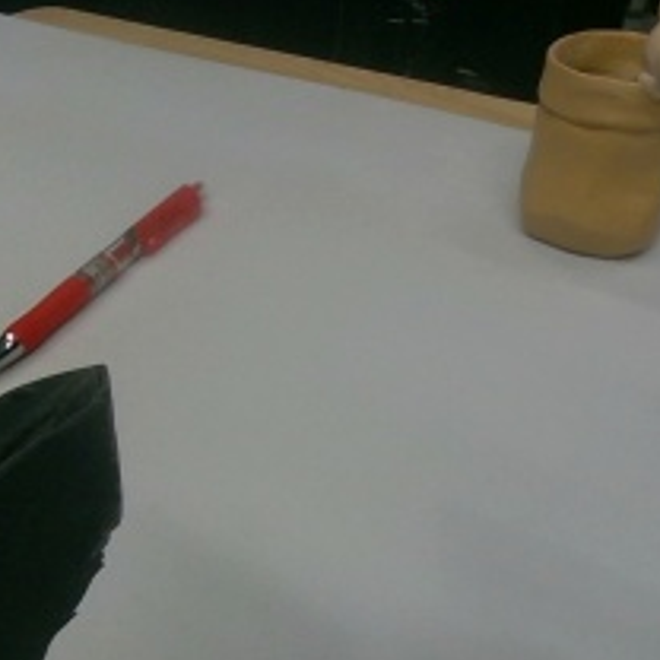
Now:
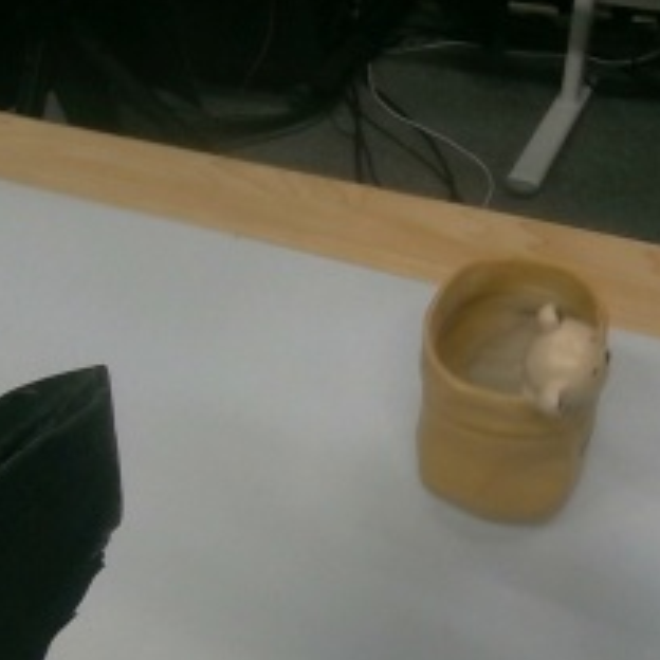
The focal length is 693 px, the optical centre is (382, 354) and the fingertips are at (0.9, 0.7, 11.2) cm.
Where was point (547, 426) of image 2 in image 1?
[656, 117]
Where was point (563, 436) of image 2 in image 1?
out of view
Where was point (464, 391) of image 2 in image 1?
[586, 79]
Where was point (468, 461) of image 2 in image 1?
[578, 168]
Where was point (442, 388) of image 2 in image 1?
[566, 80]
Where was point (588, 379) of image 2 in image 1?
out of view
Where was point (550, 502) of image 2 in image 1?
[643, 227]
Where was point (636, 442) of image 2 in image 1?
out of view
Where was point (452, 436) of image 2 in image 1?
[567, 139]
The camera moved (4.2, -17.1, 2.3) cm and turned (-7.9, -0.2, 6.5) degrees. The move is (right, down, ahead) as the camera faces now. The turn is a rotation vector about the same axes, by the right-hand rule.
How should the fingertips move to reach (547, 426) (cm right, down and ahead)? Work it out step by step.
Match in image 1: (656, 117)
Lens distortion: small
Without the rotation = (656, 117) rotated by (7.9, 0.2, -6.5) degrees = (640, -29)
Shift in y = -29 − 426 = -455 px
Pixels from centre = -29 − 354 = -383 px
Depth = (focal length × move down − pixels from centre × move ahead) ÷ shift = (693 × (-17.1) − (-383) × 2.3) ÷ (-455) = (-11850.3 − (-880.9)) ÷ (-455) = -10969.4 ÷ (-455) = 24.1 cm
Right of the camera = (x − centre x) × depth ÷ focal length = (547 − 382) × 24.1 ÷ 693 = 5.7 cm
Down from the camera = (y − centre y) × depth ÷ focal length = (426 − 354) × 24.1 ÷ 693 = 2.5 cm
Offset = (right, down, depth) − fingertips = (5.7, 2.5, 24.1) − (0.9, 0.7, 11.2) = (4.8, 1.8, 12.9) cm
If I closed now, would that point be between the fingertips? no
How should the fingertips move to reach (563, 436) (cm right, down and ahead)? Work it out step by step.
Match in image 1: out of view, so can't triangulate
Estimated depth ≈ 24.8 cm
Right of the camera = (x − centre x) × depth ÷ focal length = (563 − 382) × 24.8 ÷ 693 = 6.5 cm
Down from the camera = (y − centre y) × depth ÷ focal length = (436 − 354) × 24.8 ÷ 693 = 2.9 cm
Offset = (right, down, depth) − fingertips = (6.5, 2.9, 24.8) − (0.9, 0.7, 11.2) = (5.6, 2.2, 13.6) cm
If I closed now, would that point be between the fingertips? no
